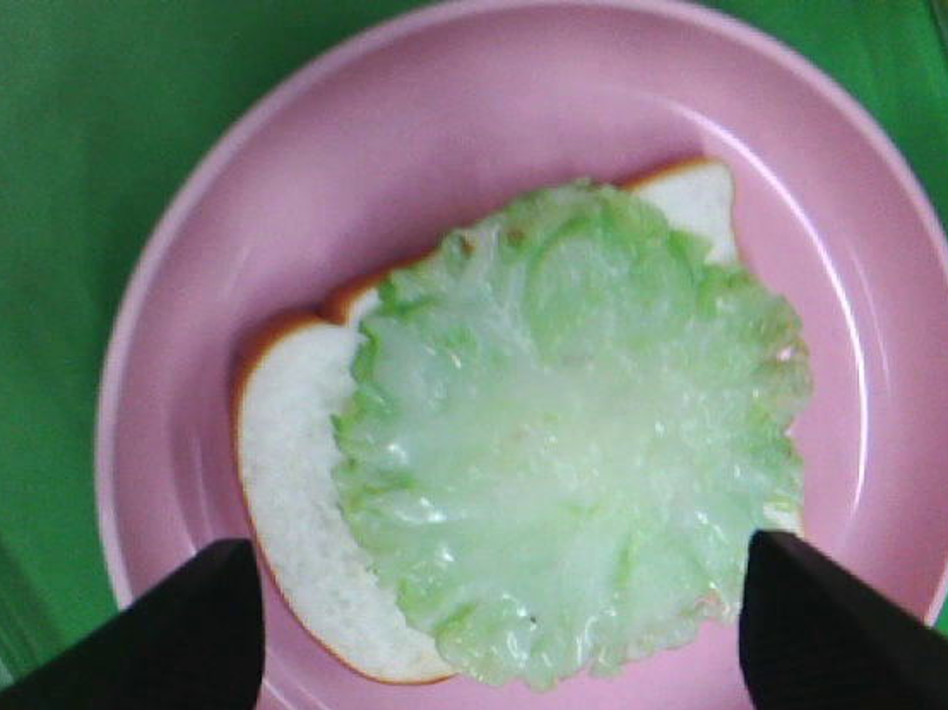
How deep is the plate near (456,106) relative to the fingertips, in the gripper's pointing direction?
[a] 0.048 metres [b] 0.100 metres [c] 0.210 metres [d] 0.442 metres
[b]
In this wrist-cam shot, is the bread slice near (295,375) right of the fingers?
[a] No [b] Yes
[a]
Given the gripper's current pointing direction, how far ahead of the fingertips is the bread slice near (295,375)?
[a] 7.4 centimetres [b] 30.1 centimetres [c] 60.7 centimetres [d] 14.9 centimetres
[a]
